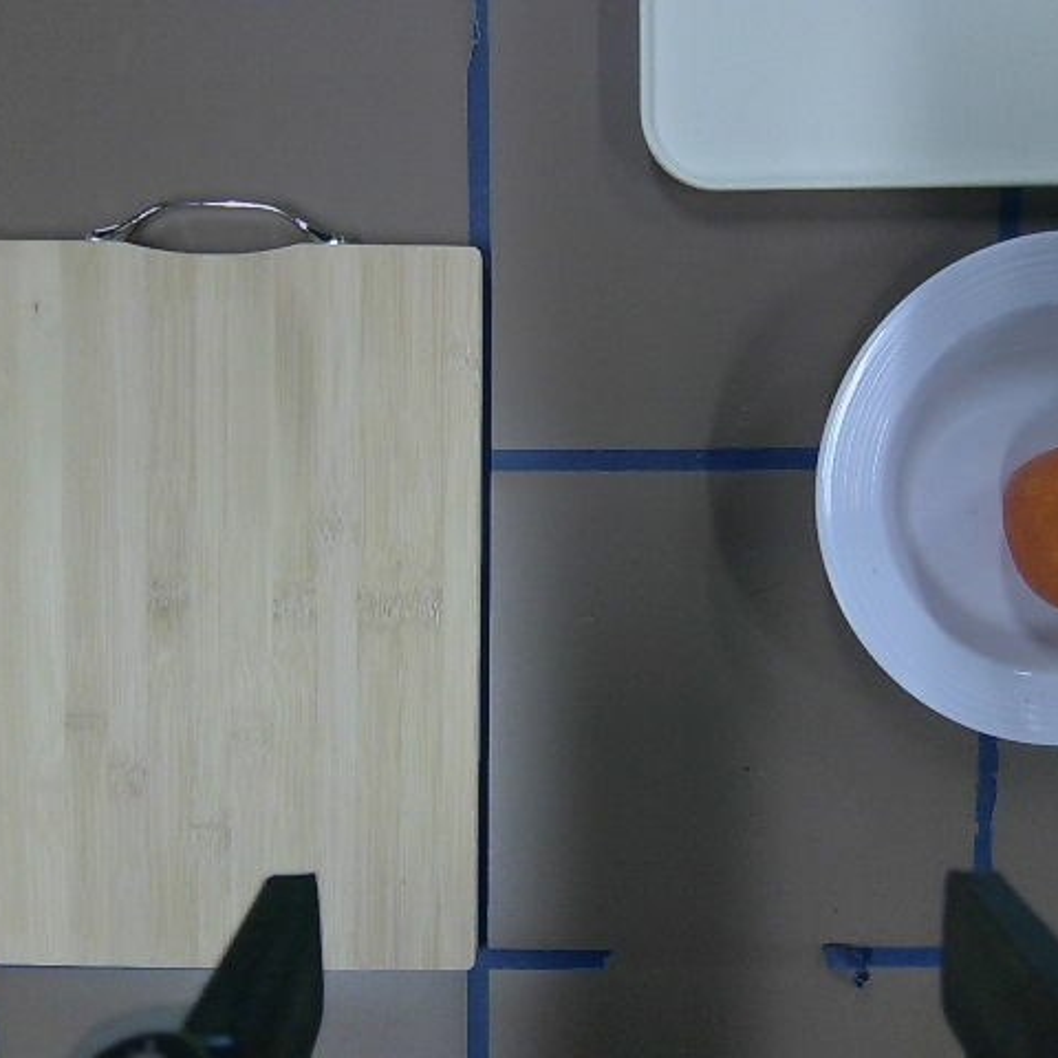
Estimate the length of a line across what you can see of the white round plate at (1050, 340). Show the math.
True span ≈ 21.8 cm
Opposite edges: (1029, 236), (1029, 741)
Apparent span = 741 - 236 = 505 px
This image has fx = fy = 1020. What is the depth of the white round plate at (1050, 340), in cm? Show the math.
Depth = focal length · true span / apparent span = 1020 · 21.8 / 505 = 44.0 cm
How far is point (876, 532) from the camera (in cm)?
44.4
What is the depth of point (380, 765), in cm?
46.1
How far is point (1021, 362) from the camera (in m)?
0.452
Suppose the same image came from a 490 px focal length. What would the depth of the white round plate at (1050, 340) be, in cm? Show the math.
Depth = focal length · true span / apparent span = 490 · 21.8 / 505 = 21.2 cm
